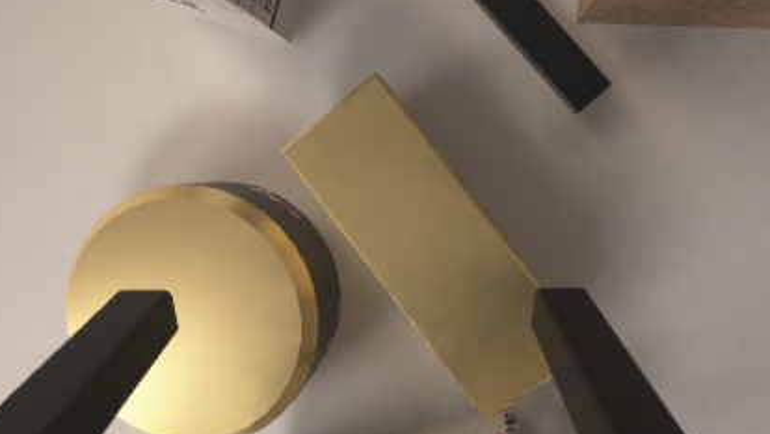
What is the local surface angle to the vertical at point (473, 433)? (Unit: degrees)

0°

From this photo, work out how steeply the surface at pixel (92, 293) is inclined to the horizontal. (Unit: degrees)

0°

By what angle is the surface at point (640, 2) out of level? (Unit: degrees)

90°

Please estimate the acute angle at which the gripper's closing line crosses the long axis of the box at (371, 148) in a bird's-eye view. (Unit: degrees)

52°

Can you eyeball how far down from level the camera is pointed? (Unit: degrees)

79°

